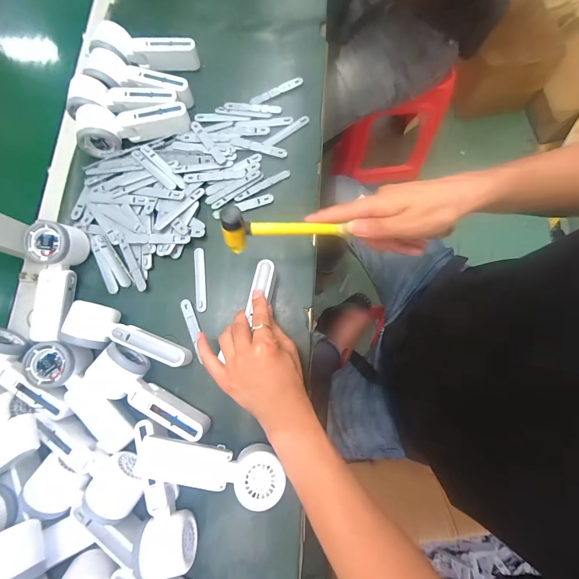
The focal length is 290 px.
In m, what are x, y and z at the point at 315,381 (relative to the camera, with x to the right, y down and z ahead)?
(0.056, 0.203, 0.645)

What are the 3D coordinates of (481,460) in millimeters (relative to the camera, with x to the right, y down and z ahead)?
(195, 174, 298)

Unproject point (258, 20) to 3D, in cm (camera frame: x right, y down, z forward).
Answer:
(-5.5, -47.9, 52.1)

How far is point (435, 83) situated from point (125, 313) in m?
0.903

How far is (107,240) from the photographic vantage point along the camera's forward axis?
1.440 ft

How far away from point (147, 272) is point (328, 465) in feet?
1.133

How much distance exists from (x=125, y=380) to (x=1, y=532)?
0.173m

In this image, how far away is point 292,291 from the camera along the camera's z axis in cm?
41.8

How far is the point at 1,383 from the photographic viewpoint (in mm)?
366

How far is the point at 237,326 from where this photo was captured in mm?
345

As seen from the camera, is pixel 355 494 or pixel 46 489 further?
pixel 46 489

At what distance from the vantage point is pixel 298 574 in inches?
14.19

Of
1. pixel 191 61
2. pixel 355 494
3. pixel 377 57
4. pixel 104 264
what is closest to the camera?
pixel 355 494

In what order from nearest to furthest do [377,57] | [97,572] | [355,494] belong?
[355,494], [97,572], [377,57]

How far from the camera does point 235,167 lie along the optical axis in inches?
18.14

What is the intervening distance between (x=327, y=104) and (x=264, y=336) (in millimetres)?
671

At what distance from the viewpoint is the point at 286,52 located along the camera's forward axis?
0.507 m

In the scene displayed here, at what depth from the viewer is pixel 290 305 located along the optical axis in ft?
1.368

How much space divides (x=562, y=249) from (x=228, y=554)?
0.506 metres

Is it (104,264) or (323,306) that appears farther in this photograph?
(323,306)

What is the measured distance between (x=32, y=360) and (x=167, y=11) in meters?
0.654

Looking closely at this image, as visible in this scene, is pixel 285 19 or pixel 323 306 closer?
pixel 285 19

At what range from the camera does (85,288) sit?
1.422 feet
